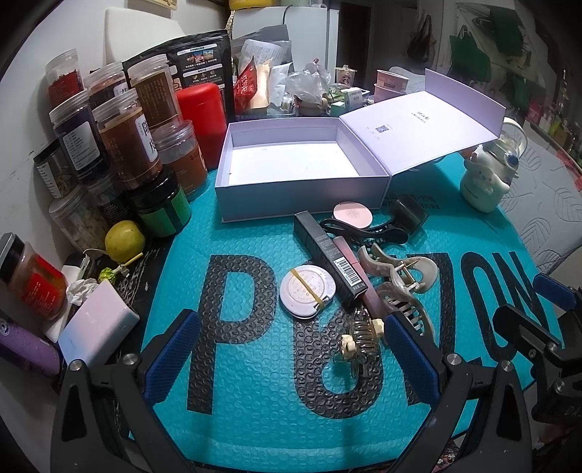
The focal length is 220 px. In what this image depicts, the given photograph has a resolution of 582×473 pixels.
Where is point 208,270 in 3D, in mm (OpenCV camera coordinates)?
(-90, 28, 239)

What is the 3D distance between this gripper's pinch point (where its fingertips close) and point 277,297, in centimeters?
9.1

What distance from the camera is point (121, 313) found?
17.5 centimetres

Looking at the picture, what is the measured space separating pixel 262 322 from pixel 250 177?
23.5 centimetres

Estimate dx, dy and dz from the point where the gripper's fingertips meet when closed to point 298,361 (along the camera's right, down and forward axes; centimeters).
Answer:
(0.8, 6.7, 4.8)

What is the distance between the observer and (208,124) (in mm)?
312

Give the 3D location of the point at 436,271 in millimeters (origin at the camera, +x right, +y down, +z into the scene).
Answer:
(132, 23, 168)

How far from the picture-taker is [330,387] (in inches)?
6.38

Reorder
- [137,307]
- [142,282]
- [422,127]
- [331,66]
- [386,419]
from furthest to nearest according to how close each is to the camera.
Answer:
[331,66], [422,127], [142,282], [137,307], [386,419]

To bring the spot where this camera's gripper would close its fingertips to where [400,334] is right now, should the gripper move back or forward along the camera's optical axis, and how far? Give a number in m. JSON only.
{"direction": "back", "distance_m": 0.042}

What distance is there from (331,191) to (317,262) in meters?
0.092

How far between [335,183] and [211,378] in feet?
0.816

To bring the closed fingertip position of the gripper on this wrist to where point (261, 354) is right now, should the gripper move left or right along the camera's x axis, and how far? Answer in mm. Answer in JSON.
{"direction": "left", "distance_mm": 25}

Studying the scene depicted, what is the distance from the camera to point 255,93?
40.6cm

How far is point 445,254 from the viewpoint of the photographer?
25.0 cm

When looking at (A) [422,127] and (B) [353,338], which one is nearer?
(B) [353,338]

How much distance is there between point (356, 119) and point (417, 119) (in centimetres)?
11.7

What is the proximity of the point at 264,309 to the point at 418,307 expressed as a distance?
153mm

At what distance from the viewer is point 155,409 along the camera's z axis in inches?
5.41

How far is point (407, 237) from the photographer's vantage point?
0.251 meters

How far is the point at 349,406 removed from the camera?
0.490ft

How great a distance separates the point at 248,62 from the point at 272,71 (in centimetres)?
15.1

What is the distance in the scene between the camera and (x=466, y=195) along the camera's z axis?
0.322 m

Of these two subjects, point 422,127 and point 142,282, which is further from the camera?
point 422,127

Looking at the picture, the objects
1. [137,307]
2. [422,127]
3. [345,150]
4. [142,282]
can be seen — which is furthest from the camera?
[345,150]

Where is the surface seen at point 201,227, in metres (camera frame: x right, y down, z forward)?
(-0.118, -0.025, 0.282)

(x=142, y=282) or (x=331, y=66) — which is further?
(x=331, y=66)
